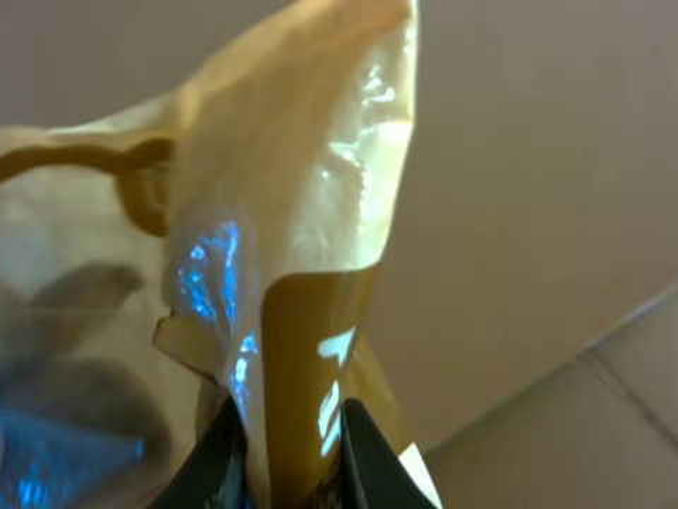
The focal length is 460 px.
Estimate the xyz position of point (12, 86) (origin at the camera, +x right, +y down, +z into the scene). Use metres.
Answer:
(-0.153, -0.078, 0.200)

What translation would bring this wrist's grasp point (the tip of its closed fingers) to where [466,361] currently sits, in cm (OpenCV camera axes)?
(15.7, 9.1, 45.9)

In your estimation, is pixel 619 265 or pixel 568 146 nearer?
pixel 568 146

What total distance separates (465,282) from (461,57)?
221mm

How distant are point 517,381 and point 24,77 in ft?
2.110

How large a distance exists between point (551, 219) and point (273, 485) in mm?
413

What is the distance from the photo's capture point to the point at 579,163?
0.392 metres

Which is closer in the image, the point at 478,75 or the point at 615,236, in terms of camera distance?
the point at 478,75

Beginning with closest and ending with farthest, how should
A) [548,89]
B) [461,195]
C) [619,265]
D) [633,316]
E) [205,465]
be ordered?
[205,465]
[548,89]
[461,195]
[619,265]
[633,316]

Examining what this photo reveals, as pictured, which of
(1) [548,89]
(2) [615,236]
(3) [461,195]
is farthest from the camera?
(2) [615,236]

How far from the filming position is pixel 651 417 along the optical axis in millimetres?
690

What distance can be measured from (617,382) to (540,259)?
0.374 meters

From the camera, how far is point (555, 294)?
52.3 cm

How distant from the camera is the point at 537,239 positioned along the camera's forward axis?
0.441 meters

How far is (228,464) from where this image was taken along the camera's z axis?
0.209 ft

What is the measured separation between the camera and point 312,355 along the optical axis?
0.073 m

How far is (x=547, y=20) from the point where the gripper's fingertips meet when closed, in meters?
0.296

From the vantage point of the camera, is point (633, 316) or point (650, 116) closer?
point (650, 116)

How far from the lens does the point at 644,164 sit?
0.424 m

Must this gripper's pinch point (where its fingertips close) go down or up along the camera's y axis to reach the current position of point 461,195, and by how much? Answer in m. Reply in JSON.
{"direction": "up", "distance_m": 0.080}

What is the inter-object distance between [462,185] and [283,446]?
1.028 ft

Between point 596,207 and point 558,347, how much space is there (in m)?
0.245

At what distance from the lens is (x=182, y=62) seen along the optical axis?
0.722ft

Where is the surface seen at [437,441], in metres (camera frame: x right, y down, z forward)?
(0.145, 0.280, 0.698)

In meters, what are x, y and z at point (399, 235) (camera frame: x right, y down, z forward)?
(0.046, -0.015, 0.368)

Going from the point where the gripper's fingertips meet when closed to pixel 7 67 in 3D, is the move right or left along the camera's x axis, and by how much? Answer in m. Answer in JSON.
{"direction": "left", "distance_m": 0.143}

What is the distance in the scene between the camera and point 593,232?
18.39 inches
